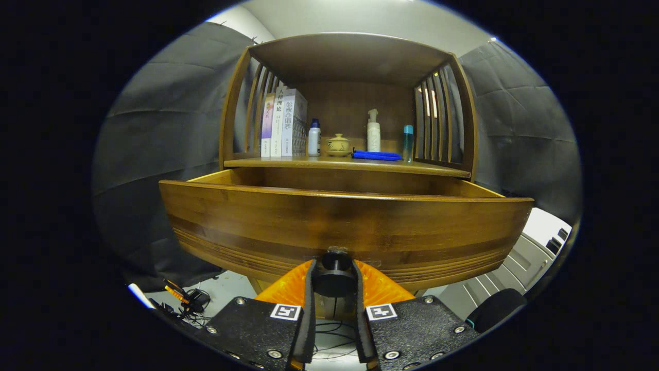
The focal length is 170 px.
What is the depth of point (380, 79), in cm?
48.1
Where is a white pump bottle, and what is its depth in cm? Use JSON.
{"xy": [373, 131], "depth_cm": 50.7}
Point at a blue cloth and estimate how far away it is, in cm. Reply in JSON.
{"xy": [377, 155], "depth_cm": 45.1}
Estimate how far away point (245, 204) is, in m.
0.139
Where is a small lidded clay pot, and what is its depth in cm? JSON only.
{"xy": [339, 145], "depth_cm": 49.5}
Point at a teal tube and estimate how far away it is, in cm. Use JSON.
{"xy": [407, 142], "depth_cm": 50.2}
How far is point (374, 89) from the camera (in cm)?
53.2
